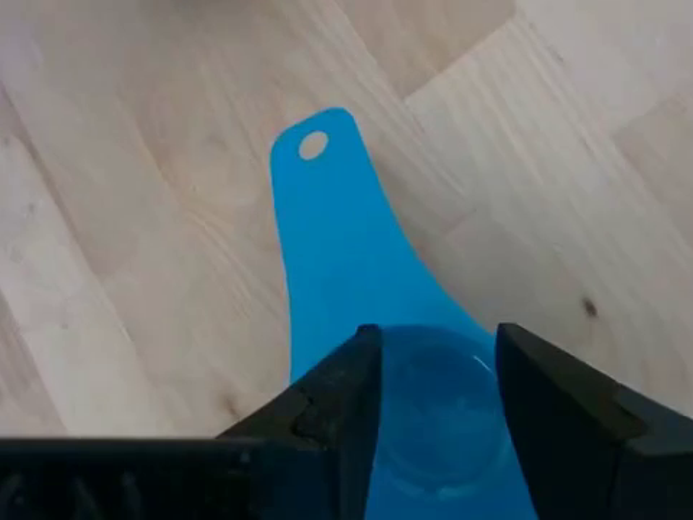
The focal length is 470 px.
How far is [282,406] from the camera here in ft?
0.221

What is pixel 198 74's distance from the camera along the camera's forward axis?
0.186m

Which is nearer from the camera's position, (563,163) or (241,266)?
(563,163)

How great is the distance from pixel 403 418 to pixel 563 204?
3.24 inches

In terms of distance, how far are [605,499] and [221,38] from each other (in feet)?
0.622

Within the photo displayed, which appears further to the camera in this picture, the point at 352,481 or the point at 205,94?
the point at 205,94

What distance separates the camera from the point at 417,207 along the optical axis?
6.15 inches

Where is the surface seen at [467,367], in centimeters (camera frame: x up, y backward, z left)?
(-3.2, -13.6, -3.6)

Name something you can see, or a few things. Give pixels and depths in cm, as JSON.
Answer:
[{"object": "light blue cup", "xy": [347, 289], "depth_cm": 14.2}]

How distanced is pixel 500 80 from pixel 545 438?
0.383 ft

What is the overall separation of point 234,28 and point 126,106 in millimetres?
55

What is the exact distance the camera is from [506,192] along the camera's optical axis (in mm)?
147

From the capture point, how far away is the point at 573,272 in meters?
0.139

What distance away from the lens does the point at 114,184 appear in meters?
0.198

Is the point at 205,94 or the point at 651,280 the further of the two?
the point at 205,94

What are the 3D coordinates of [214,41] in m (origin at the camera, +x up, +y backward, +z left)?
(0.084, -0.185, 0.050)

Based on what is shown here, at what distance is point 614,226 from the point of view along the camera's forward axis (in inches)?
5.33

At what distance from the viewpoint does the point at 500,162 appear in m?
0.148
